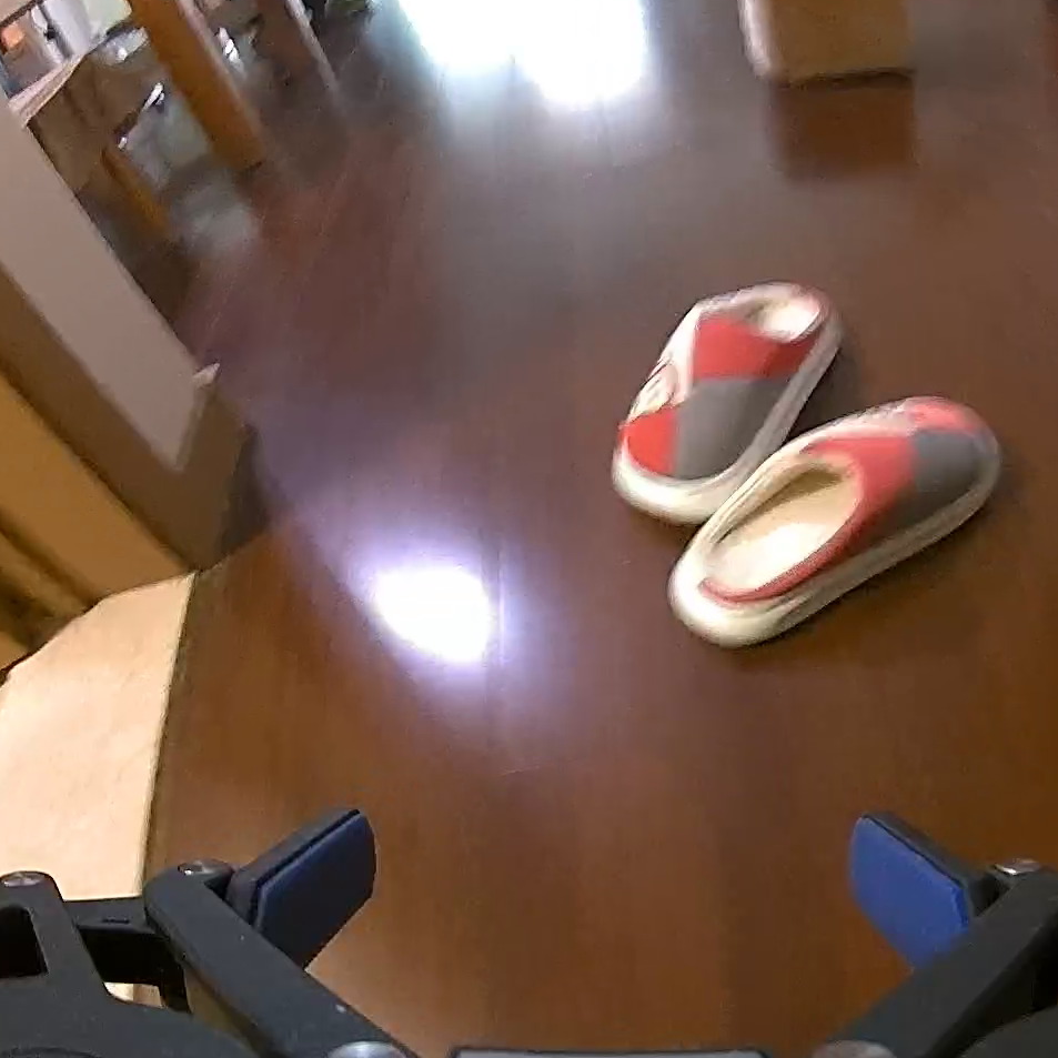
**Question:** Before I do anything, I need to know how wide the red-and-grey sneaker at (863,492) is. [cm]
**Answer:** 10.8

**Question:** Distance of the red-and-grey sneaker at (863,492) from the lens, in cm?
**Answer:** 52.0

